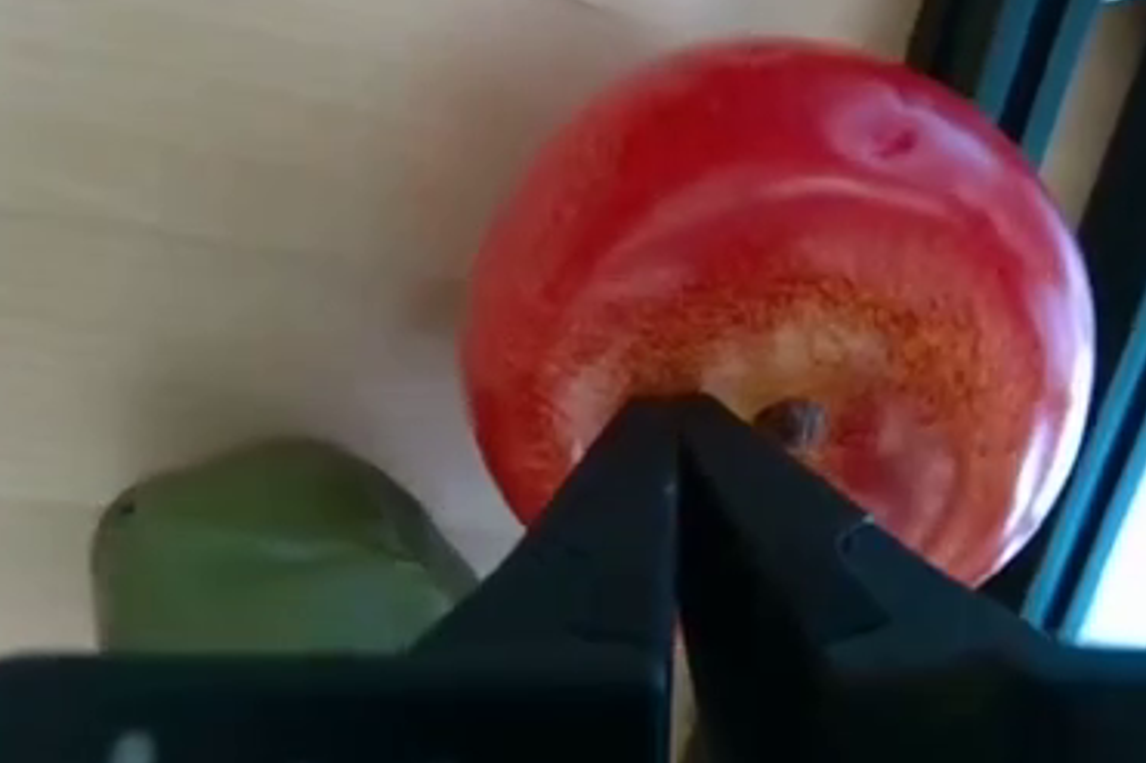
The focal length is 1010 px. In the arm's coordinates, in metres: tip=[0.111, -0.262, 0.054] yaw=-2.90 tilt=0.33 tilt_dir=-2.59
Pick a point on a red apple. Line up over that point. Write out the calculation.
Red apple: at (783, 291)
Spot straight below the gripper: (490, 301)
Gap right in the image: about 0.017 m
Gap up in the image: about 0.018 m
Image right, in the arm's axes = (cos(yaw), sin(yaw)) = (cos(-2.90), sin(-2.90)) = (-0.971, -0.239)
Image up, in the arm's axes = (-sin(yaw), cos(yaw)) = (0.239, -0.971)
Move = gap right * image right + gap up * image up = 0.017 * (-0.971, -0.239) + 0.018 * (0.239, -0.971) = (-0.012, -0.022) m
Goal = tip + move = (0.111, -0.262) + (-0.012, -0.022) = (0.099, -0.284) m
Distance to move = sqrt((-0.012)^2 + (-0.022)^2) = 0.025 m
Lined up already (within 0.02 m)? 0.025 >= 0.02, so no
